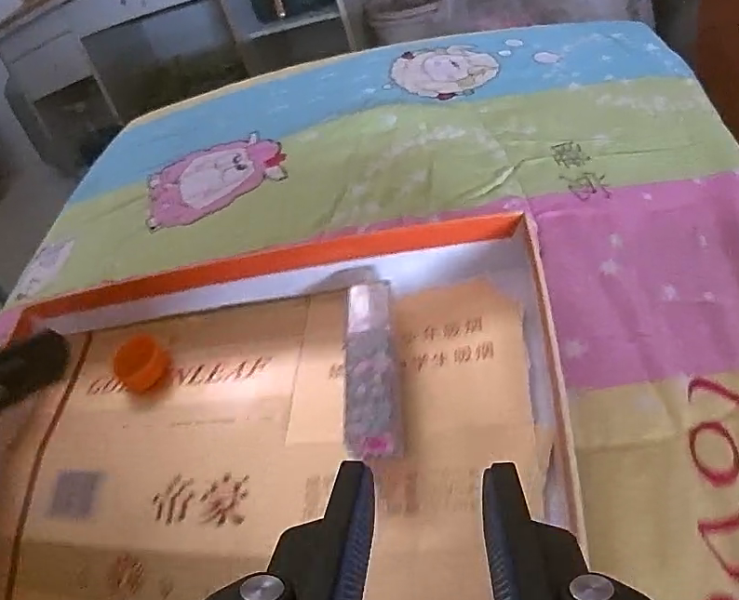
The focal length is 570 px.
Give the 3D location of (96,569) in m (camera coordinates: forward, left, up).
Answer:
(0.214, 0.124, -0.116)

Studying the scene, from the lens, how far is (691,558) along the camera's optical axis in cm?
15.8

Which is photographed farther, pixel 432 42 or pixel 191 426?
pixel 432 42

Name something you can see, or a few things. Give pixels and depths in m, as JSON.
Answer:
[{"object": "cap", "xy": [141, 366], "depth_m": 0.281}]

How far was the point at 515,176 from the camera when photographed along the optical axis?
1.049 ft

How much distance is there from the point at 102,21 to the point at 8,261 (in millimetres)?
967

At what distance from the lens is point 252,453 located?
0.234 meters

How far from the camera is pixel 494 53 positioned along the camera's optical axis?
1.451 feet

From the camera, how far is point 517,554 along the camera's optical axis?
8.0 centimetres

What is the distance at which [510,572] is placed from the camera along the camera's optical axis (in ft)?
0.250

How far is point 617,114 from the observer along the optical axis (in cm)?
34.0

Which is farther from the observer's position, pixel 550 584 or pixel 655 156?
pixel 655 156

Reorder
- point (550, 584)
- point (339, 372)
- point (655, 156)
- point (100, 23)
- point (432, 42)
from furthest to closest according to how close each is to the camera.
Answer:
point (100, 23) → point (432, 42) → point (655, 156) → point (339, 372) → point (550, 584)

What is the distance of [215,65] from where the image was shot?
1753mm

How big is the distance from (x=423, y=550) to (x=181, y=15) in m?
1.973

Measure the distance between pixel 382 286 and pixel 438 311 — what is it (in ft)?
0.092

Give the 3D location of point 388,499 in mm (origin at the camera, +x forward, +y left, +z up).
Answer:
(204, -6, -73)

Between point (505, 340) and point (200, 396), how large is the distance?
144mm
